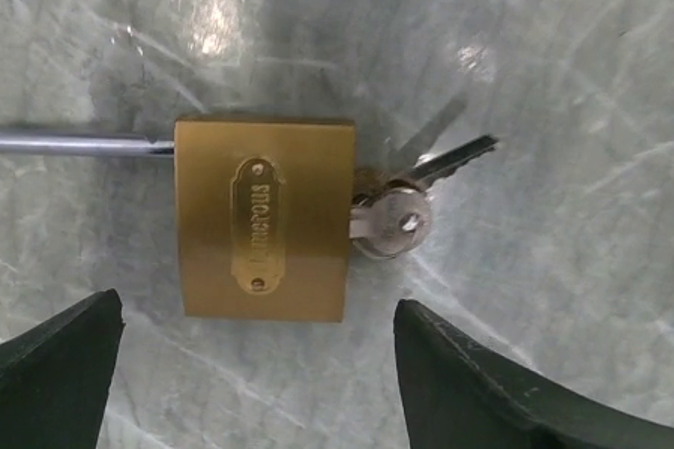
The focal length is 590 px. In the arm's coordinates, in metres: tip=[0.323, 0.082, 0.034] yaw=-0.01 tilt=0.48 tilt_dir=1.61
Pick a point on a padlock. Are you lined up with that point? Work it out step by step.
Padlock: pixel (275, 204)
Spot straight below the gripper: (261, 291)
Offset right in the picture ≈ 0.004 m
Offset up in the picture ≈ 0.025 m
Picture right, in the arm's axes = (cos(yaw), sin(yaw)) = (cos(-0.01), sin(-0.01)) = (1.000, -0.010)
Picture up, in the arm's axes = (-sin(yaw), cos(yaw)) = (0.010, 1.000)
Move = offset right × picture right + offset up × picture up = 0.004 × (1.000, -0.010) + 0.025 × (0.010, 1.000) = (0.004, 0.025) m
New position = tip + move = (0.323, 0.082) + (0.004, 0.025) = (0.327, 0.107) m
Length of the move = √(0.004² + 0.025²) = 0.025 m
Lined up (within 0.02 m)? 0.025 ≥ 0.02, so no
